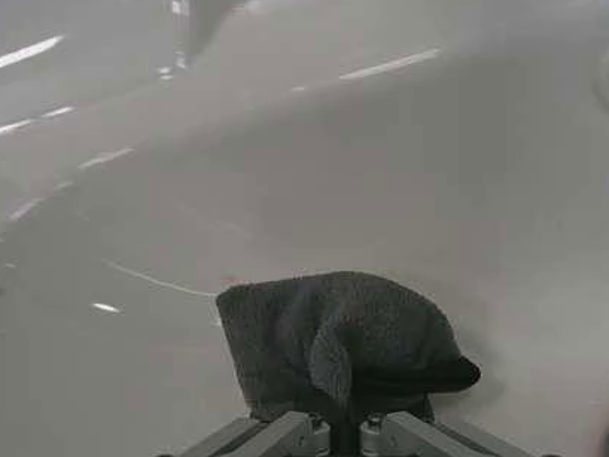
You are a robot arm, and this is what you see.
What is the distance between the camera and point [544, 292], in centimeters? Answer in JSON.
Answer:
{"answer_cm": 23.4}
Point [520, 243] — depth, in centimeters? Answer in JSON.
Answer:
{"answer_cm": 22.7}
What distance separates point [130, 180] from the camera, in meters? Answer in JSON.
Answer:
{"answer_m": 0.274}
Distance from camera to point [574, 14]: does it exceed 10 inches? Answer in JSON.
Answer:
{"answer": false}
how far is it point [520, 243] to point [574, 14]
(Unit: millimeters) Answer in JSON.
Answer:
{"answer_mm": 83}
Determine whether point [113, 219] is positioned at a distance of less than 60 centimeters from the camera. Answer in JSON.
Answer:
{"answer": true}
